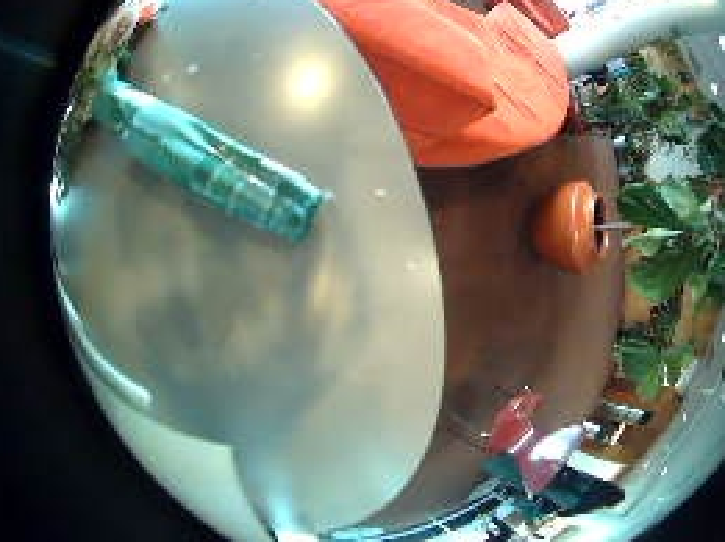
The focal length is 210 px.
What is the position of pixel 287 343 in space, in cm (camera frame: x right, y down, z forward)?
(-5.6, 5.4, 15.8)

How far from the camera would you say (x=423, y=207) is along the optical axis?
16.4cm

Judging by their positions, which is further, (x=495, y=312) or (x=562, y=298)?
(x=562, y=298)

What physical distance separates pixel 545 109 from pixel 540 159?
2.280 feet

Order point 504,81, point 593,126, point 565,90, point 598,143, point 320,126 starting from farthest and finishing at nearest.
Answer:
1. point 598,143
2. point 593,126
3. point 565,90
4. point 504,81
5. point 320,126

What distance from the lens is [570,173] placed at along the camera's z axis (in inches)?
50.57

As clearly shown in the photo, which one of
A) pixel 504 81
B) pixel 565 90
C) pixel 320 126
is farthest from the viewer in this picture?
pixel 565 90

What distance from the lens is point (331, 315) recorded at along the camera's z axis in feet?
0.532

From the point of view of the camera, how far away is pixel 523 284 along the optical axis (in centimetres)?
125.0

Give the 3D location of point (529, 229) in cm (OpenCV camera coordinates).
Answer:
(120.4, -24.8, 118.7)

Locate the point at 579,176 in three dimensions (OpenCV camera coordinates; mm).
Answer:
(2421, -939, 1345)

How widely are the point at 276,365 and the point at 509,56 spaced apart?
1.445 meters

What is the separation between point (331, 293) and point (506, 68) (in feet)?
4.091

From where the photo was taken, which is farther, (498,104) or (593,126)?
(593,126)

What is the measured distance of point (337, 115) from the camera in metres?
0.134

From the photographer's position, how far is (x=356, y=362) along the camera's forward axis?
6.81 inches

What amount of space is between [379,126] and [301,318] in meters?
0.158

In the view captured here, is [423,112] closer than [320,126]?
No

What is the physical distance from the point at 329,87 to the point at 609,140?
18.487ft

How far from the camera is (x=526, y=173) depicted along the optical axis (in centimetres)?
111.2

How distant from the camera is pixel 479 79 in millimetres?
292

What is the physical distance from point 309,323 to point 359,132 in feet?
0.487

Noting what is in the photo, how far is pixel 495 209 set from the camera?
108.4cm
